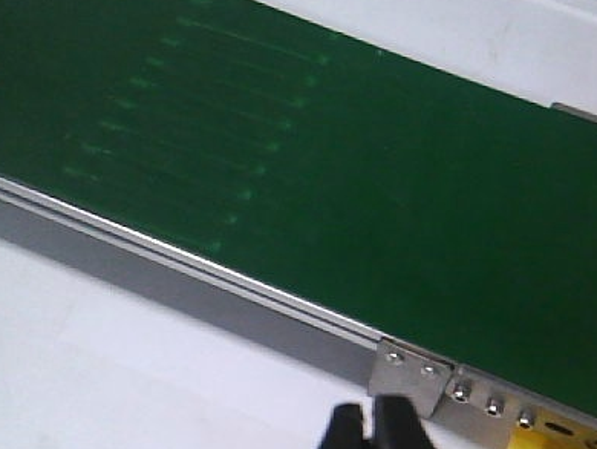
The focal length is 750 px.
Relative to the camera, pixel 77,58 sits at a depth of 0.388 m.
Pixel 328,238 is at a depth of 0.336 m.
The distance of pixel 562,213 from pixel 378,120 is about 0.099 m.
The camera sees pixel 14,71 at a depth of 0.383 m.
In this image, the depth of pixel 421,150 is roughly 0.361 m.
